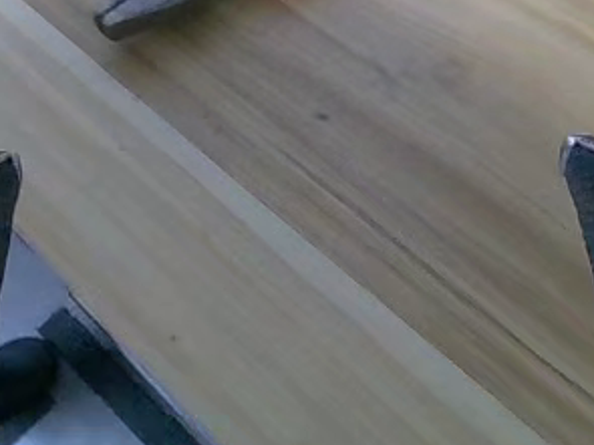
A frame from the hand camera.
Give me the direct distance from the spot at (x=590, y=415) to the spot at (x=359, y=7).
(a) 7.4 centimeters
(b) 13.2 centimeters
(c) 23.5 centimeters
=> b
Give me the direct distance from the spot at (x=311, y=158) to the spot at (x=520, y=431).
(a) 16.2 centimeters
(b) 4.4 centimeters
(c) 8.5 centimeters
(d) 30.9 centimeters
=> c
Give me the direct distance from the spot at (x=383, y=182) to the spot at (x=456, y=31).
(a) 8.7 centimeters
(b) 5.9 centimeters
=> b
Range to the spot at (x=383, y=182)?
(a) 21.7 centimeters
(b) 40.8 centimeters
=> a
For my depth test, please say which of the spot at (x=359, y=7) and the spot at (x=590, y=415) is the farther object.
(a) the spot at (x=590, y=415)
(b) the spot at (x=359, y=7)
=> b
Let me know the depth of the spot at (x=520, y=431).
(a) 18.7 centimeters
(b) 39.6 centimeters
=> a
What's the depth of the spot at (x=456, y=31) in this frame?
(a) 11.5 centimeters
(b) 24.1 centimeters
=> b
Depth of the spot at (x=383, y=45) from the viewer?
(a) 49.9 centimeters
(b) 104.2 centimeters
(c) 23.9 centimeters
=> c
